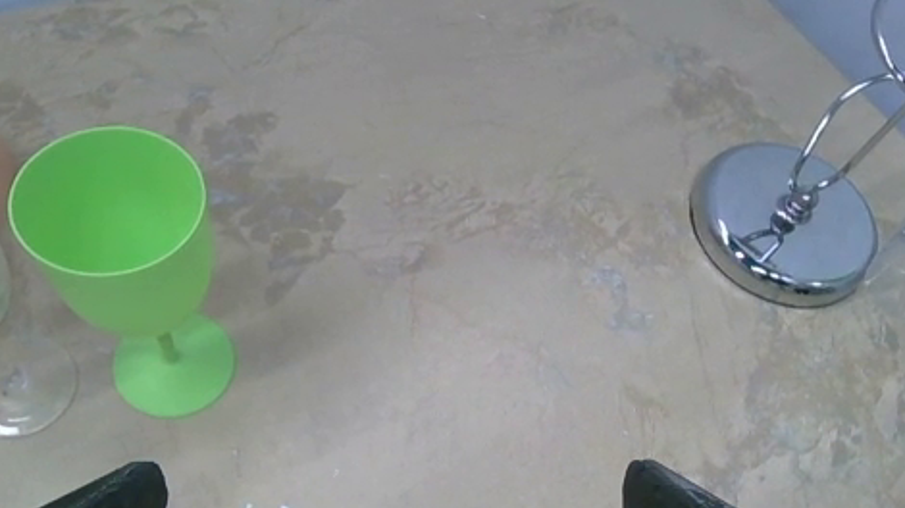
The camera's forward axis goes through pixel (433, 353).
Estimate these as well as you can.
Give me the signed offset of the green cup from the camera along each of the axes x right, y down, z forward, in cm. -> (-16.2, -7.5, 37.3)
